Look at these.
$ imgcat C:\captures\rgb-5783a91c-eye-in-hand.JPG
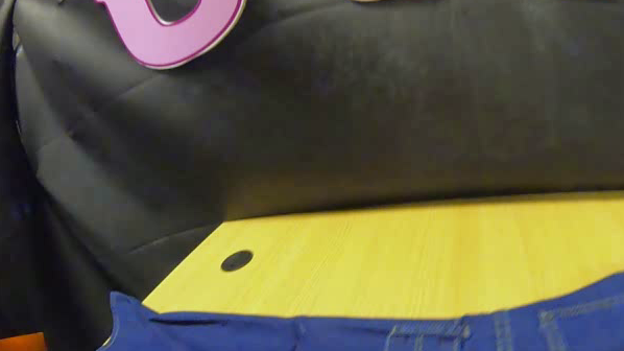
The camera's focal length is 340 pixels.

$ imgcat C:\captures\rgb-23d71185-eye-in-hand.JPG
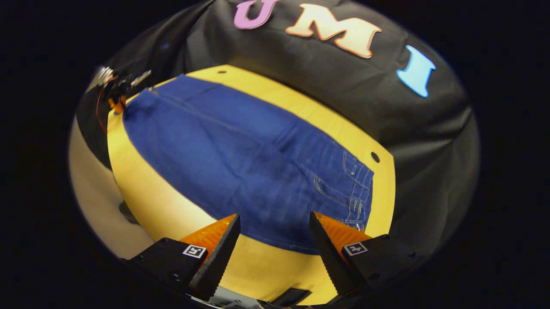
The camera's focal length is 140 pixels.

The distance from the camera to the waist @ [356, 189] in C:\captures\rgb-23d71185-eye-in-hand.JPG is 30 centimetres.
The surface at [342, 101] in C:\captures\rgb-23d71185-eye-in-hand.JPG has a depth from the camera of 53 centimetres.
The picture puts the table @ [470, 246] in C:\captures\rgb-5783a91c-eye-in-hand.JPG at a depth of 34 centimetres.
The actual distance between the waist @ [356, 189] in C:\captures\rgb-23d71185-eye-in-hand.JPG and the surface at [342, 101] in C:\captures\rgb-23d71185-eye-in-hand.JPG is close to 46 centimetres.
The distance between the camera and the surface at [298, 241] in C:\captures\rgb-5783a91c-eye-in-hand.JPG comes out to 46 centimetres.
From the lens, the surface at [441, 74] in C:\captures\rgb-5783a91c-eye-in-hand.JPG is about 35 centimetres away.
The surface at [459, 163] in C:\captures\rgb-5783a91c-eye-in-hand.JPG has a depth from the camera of 39 centimetres.
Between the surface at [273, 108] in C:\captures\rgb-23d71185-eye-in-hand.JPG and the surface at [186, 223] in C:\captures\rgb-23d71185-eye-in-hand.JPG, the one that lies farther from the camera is the surface at [273, 108] in C:\captures\rgb-23d71185-eye-in-hand.JPG.
